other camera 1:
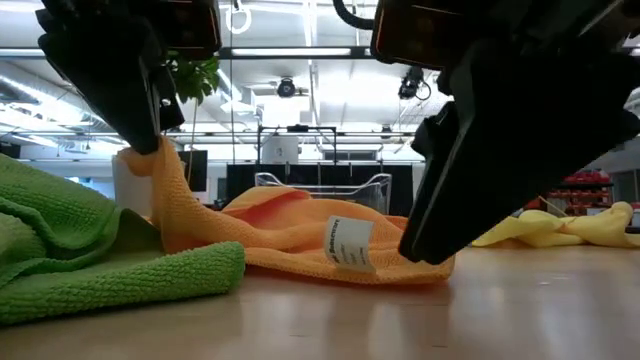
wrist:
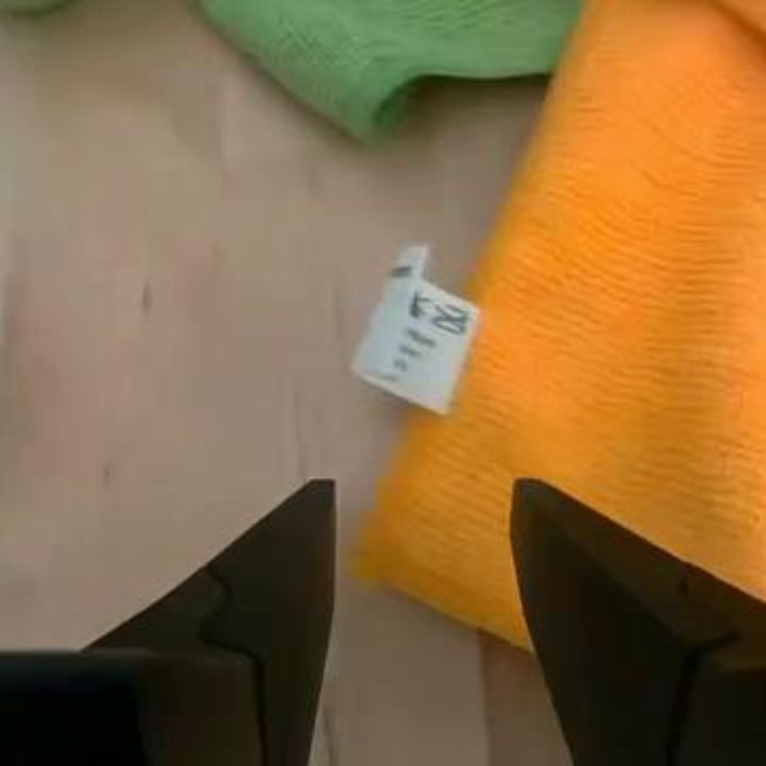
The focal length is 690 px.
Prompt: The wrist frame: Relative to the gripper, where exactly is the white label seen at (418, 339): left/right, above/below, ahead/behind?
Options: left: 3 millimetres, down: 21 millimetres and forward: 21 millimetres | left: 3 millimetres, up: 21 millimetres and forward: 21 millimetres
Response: left: 3 millimetres, up: 21 millimetres and forward: 21 millimetres

